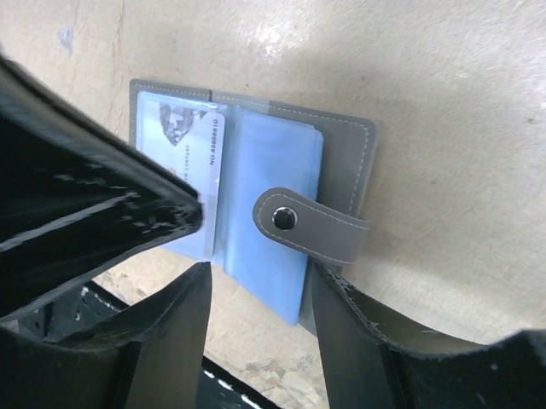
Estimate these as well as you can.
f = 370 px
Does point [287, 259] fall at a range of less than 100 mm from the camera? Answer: No
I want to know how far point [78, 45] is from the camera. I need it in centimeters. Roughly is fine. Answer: 25
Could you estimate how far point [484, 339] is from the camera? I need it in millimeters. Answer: 171
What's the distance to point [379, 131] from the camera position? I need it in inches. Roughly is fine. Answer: 7
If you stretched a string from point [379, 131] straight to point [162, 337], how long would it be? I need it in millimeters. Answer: 133
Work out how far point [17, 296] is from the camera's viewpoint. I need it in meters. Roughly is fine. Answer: 0.10
